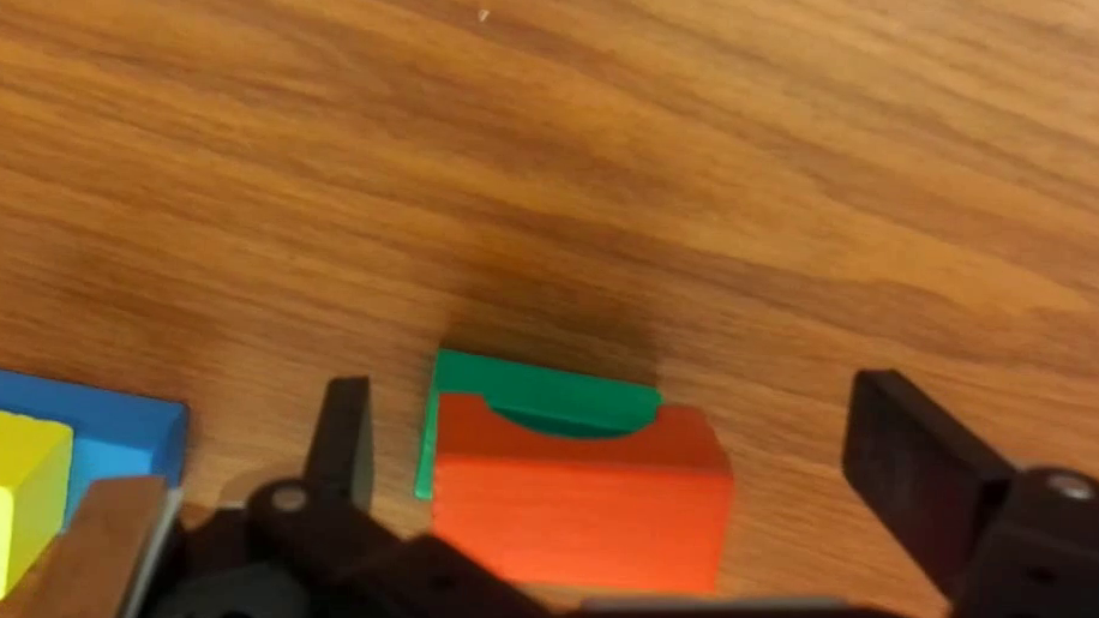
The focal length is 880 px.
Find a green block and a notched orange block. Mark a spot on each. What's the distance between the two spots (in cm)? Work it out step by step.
Green block: pixel (563, 405), depth ≈ 21.4 cm
Notched orange block: pixel (574, 513), depth ≈ 18.7 cm
Difference in the image plane ≈ 2.0 cm
Depth difference = 21.4 - 18.7 = 2.7 cm
Straight-line distance = √(difference in the image plane² + depth difference²) = √(2.0² + 2.7²) = 3.4 cm
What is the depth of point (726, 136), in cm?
21.4
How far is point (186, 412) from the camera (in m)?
0.241
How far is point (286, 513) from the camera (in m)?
0.110
